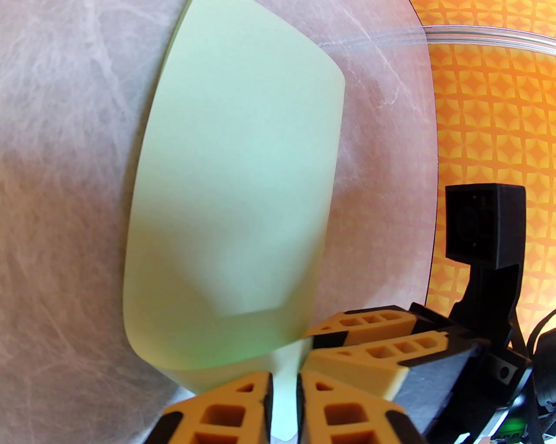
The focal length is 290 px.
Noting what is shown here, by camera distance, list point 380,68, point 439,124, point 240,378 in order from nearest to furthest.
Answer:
point 240,378 < point 380,68 < point 439,124

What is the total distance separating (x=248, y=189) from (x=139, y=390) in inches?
3.10

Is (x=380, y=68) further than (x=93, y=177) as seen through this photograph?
Yes

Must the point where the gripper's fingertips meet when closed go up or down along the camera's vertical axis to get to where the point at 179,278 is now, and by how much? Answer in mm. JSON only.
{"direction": "up", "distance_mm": 32}

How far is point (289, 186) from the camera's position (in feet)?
0.40

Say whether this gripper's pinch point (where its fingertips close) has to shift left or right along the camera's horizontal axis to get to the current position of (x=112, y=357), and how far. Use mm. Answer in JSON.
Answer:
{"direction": "left", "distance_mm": 42}

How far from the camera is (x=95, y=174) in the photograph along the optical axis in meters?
0.06

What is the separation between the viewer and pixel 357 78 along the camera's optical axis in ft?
0.56

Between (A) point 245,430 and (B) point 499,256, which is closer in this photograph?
(A) point 245,430

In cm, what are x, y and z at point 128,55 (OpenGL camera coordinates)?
(-4.0, 4.9, -6.0)

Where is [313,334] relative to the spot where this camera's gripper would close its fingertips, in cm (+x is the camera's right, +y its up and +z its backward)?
(2.2, 0.2, -2.8)

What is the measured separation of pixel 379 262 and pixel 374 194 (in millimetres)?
62

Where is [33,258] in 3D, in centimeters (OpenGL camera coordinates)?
(-5.7, -0.6, -5.0)

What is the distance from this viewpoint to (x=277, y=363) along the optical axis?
0.314 feet

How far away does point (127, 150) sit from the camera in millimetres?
67

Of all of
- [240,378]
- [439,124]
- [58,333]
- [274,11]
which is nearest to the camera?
[58,333]

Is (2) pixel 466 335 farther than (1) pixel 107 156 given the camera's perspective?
Yes

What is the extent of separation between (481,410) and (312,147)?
5.92 inches

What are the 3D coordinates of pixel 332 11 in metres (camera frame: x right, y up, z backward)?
(0.036, 0.139, -0.139)

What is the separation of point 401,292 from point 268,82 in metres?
0.30

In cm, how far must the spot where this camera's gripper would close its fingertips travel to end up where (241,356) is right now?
1.8

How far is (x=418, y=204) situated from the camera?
34.7cm

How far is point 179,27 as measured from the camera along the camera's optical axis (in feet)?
0.23

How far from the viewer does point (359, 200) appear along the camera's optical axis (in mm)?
184

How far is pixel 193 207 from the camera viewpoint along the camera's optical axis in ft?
0.28

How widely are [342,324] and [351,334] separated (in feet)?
0.05

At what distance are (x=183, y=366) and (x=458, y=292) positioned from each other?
2.132ft
